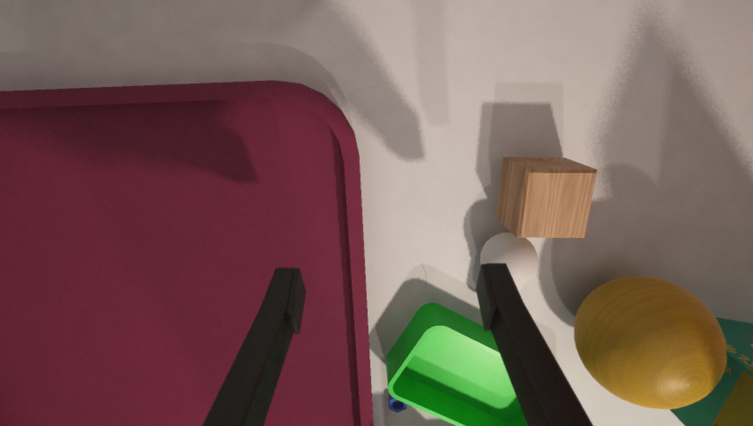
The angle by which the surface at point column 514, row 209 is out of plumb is 0 degrees.
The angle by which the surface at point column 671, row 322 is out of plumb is 40 degrees.
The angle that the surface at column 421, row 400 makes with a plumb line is 1 degree.
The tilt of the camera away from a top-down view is 18 degrees.
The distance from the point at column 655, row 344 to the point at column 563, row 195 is 68 millimeters.
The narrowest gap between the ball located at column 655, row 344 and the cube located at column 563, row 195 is 33 millimeters.
